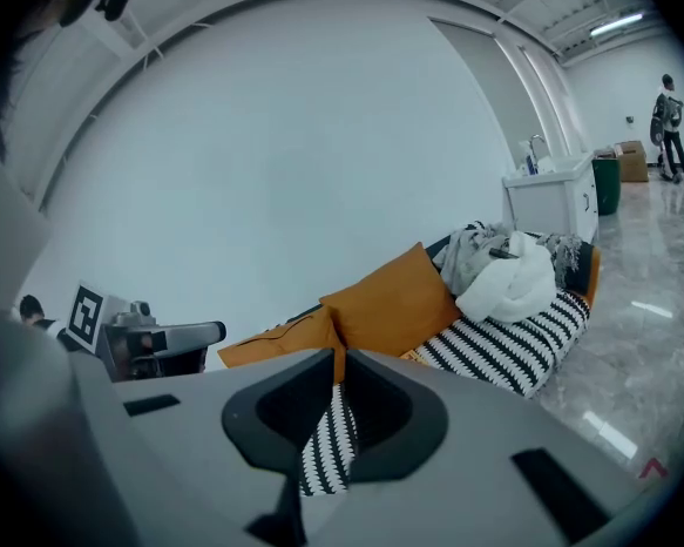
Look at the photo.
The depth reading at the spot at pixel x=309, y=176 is 28 inches.
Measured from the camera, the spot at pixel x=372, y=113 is 27 inches away.
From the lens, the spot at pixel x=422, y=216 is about 33 inches away.
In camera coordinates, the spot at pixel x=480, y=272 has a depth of 22 inches.
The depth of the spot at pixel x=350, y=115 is 27 inches.
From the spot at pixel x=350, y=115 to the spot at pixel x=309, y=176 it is 15 inches.
